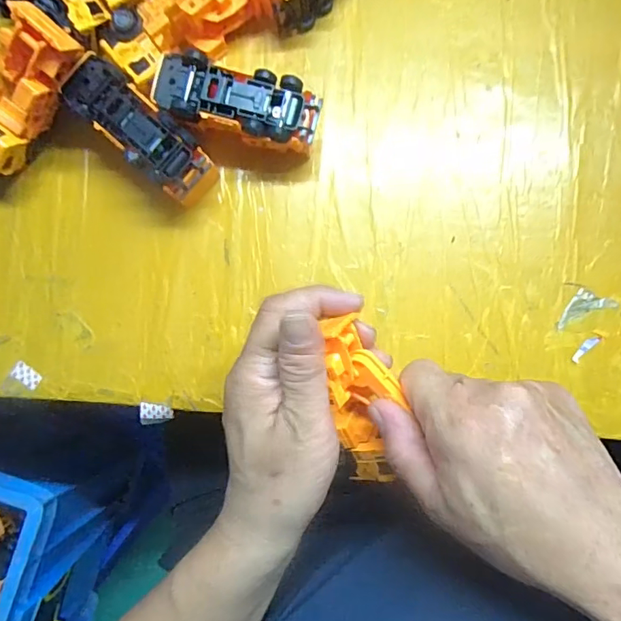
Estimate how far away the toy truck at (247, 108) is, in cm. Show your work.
Opposite edges: (153, 81), (318, 122)
Physical size: about 11.3 cm
Size in the image = sqrt((318 - 153)^2 + (122 - 81)^2) = 170 px
Focal length: about 480 px
Depth = focal length * physical size / size in the image = 480 * 11.3 / 170 = 31.9 cm
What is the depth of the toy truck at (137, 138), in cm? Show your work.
Opposite edges: (75, 69), (206, 187)
Physical size: about 11.9 cm
Size in the image = sqrt((206 - 75)^2 + (187 - 69)^2) = 176 px
Depth = focal length * physical size / size in the image = 480 * 11.9 / 176 = 32.5 cm
